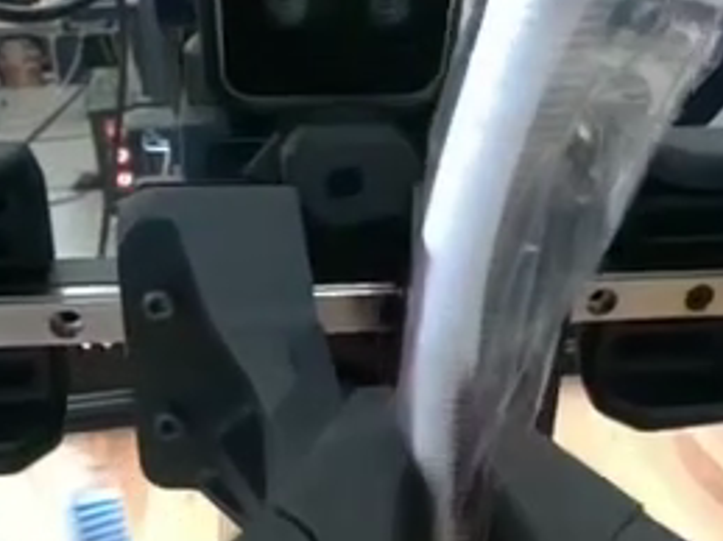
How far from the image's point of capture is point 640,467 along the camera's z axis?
2.092ft

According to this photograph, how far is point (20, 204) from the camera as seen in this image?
176mm

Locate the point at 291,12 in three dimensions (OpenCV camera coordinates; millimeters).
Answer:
(-15, -54, 189)

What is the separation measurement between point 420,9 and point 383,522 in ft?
0.459

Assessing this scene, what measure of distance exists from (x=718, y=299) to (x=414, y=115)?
0.075 m

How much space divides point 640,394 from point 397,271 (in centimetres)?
5.8

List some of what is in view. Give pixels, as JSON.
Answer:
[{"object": "clear wrapper", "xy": [559, 73]}]

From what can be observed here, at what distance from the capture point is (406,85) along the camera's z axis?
20.0 cm

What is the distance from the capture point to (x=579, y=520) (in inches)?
2.87

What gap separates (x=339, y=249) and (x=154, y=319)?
0.133 feet

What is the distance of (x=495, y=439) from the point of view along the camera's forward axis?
0.090 metres

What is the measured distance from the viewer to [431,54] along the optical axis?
196 millimetres

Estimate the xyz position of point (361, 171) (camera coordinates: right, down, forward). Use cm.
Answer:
(0.0, -2.0, 18.5)

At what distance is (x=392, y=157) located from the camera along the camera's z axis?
0.186 metres

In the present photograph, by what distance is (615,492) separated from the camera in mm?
79
